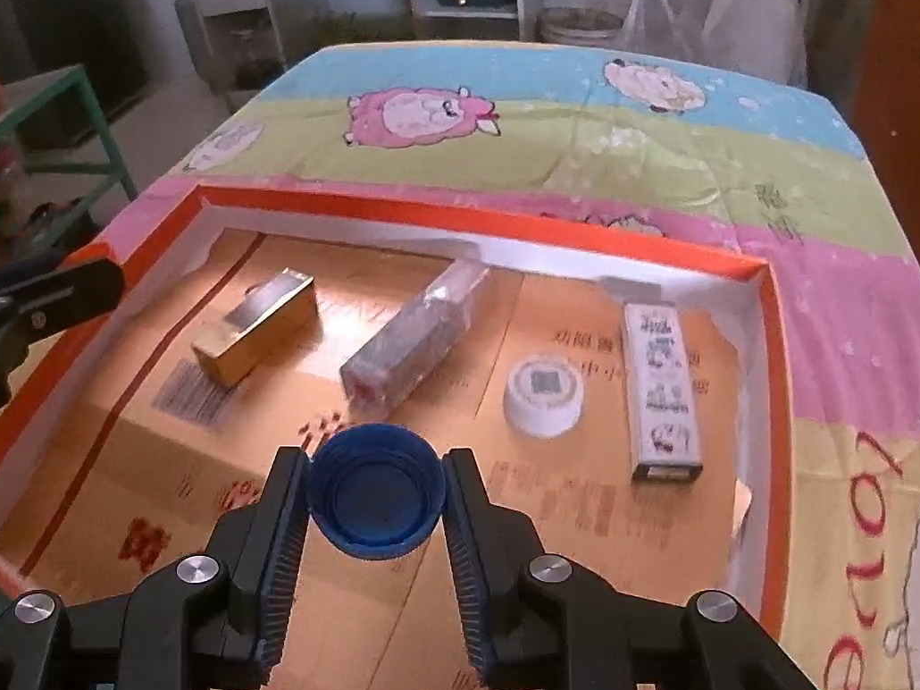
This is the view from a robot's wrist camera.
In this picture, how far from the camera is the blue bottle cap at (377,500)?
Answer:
Roughly 11.7 cm
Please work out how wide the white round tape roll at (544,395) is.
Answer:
Roughly 2.9 cm
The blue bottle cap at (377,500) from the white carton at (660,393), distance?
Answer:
Roughly 12.1 cm
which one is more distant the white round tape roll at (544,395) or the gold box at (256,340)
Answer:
The gold box
